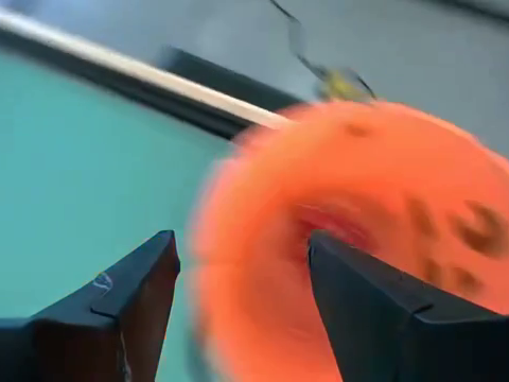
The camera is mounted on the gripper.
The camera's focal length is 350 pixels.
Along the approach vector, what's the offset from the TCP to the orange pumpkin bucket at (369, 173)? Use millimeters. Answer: 143
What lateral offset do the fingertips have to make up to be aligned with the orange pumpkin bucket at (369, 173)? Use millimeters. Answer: right: 100
